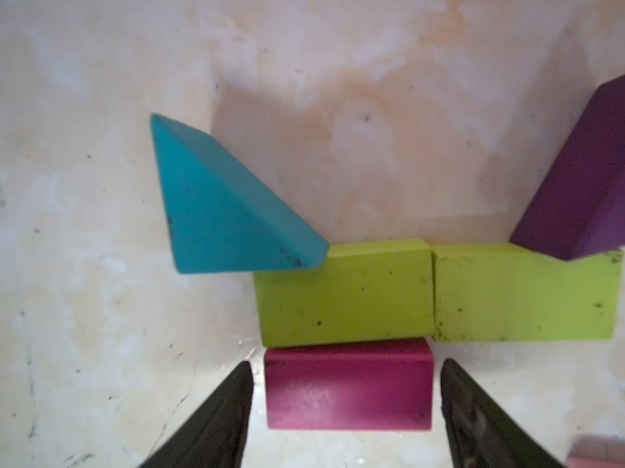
If y counts upward from the bottom of the image, does max(y of the teal wedge at (218, 211), y of the magenta block at (348, 385)) equal the y of the teal wedge at (218, 211)?
Answer:
yes
Which side of the photo is the teal wedge at (218, 211) not on, right or left?
Answer:
right
Pulling the teal wedge at (218, 211) toward the side edge of the photo it's farthest from: left or right?
Answer:
right
